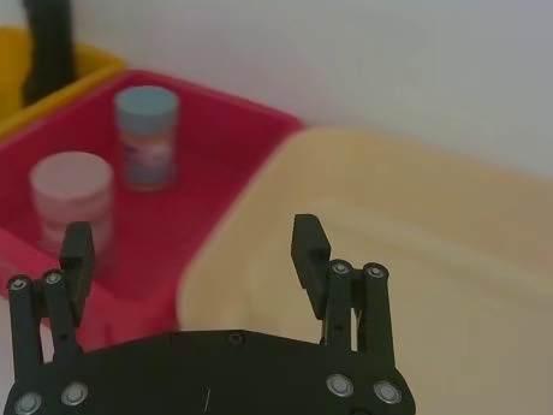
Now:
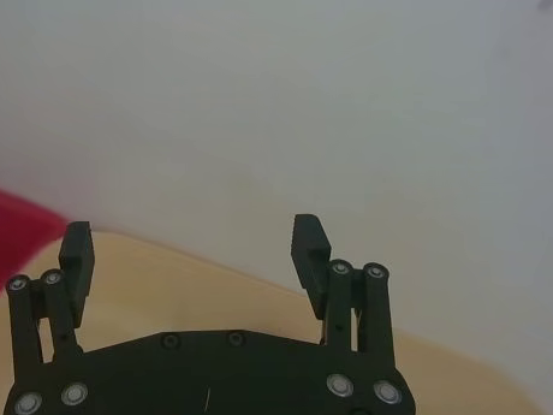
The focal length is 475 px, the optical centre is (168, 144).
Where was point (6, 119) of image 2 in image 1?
[244, 22]
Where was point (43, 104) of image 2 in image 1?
[285, 1]
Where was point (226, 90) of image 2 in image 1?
out of view
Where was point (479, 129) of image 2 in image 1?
out of view
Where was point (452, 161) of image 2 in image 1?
out of view
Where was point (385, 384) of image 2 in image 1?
on the gripper
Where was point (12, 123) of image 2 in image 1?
[250, 25]
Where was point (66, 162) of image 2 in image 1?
[304, 60]
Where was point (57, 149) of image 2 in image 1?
[295, 47]
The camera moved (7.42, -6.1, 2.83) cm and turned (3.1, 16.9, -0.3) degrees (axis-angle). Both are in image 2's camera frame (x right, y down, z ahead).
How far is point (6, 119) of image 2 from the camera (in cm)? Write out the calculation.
In image 1: (244, 22)
Lens distortion: small
With the camera's turn undone = (244, 22) rotated by (-3.1, -16.9, 0.3) degrees = (103, 50)
Disparity in x = 103 - 6 = 97 px
Pixels from centre = 103 - 168 = -65 px
Depth = (focal length * move right - pixels from centre * move ahead) / disparity = (475 * 7.42 - (-65) * 2.83) / 97 = (3524.5 - (-183.95)) / 97 = 3708.45 / 97 = 38.2 cm
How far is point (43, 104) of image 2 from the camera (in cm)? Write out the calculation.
In image 1: (285, 1)
Lens distortion: small
With the camera's turn undone = (285, 1) rotated by (-3.1, -16.9, 0.3) degrees = (143, 33)
Disparity in x = 143 - 43 = 100 px
Pixels from centre = 143 - 168 = -25 px
Depth = (focal length * move right - pixels from centre * move ahead) / disparity = (475 * 7.42 - (-25) * 2.83) / 100 = (3524.5 - (-70.75)) / 100 = 3595.25 / 100 = 36.0 cm
